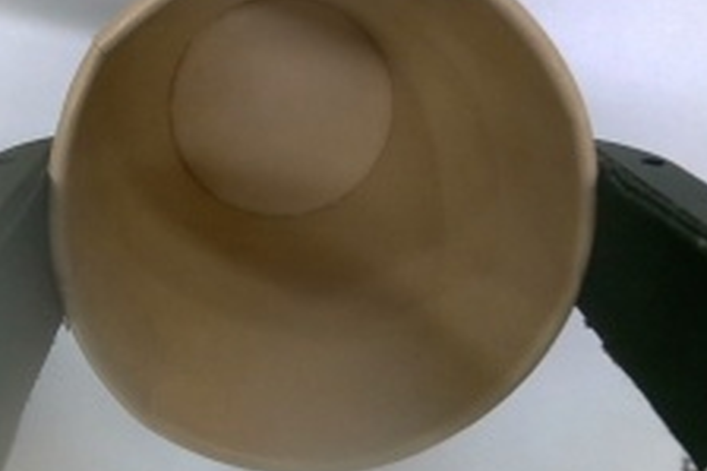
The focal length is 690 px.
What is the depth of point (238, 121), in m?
0.173
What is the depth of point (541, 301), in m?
0.093
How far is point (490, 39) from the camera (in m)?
0.090
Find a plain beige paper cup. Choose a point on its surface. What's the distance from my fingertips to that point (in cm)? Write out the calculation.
Where the fingertips would meet: at (308, 175), depth ≈ 11.2 cm
Plain beige paper cup: at (323, 153), depth ≈ 17.5 cm
Forward = object depth - fingertip depth = 17.5 - 11.2 = 6.3 cm
Right of the fingertips ≈ 0.9 cm
Down from the fingertips ≈ -0.2 cm
Distance = √(forward² + right² + down²) = √(6.3² + 0.9² + (-0.2)²) = 6.4 cm
